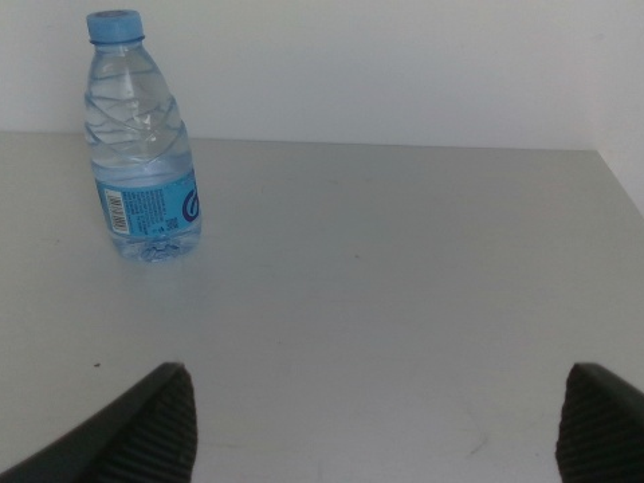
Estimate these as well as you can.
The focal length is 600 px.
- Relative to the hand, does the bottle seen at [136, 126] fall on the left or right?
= left
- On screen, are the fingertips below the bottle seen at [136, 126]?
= yes
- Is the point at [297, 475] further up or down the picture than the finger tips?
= down
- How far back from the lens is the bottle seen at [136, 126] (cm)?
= 39
